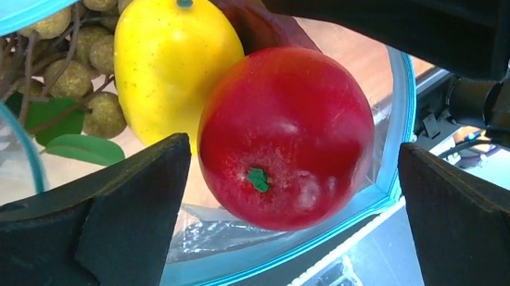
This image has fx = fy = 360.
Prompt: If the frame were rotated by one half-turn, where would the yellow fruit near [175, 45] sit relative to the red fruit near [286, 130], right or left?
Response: Right.

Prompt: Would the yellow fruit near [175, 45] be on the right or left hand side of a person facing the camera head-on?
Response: Right.

